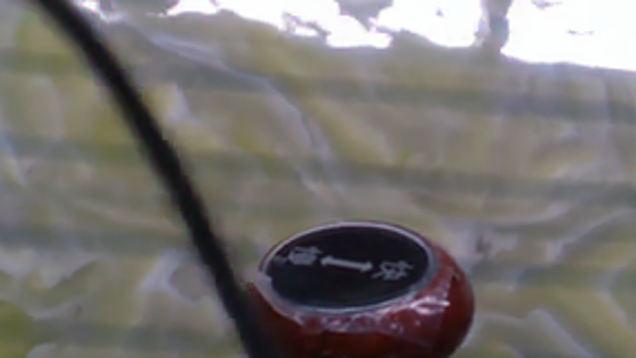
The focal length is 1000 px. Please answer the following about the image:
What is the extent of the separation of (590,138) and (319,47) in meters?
0.131

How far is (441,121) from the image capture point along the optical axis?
0.455 meters

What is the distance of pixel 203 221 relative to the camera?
0.433m

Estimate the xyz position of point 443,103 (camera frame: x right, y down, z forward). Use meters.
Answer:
(0.057, -0.034, 0.458)

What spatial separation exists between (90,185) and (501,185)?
0.180 meters

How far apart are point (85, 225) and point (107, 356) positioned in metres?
0.058

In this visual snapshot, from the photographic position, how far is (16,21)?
0.462 m

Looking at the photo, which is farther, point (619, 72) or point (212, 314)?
point (619, 72)

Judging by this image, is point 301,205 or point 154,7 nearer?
point 301,205

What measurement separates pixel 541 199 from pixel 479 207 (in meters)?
0.029

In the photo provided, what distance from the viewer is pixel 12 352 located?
41.2cm

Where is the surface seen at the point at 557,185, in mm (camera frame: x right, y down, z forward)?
(107, 3, 446)

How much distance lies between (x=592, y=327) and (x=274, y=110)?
169 millimetres

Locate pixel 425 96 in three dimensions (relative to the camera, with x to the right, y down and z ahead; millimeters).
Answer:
(49, -37, 459)

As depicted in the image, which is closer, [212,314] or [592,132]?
[212,314]

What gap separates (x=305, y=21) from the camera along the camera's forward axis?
1.538ft

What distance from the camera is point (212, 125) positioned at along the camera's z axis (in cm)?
44.9

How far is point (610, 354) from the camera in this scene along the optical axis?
0.421 m

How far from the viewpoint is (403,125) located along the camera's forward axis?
45.3cm

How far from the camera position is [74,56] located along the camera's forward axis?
458mm

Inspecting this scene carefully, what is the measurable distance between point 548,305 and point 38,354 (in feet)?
0.703
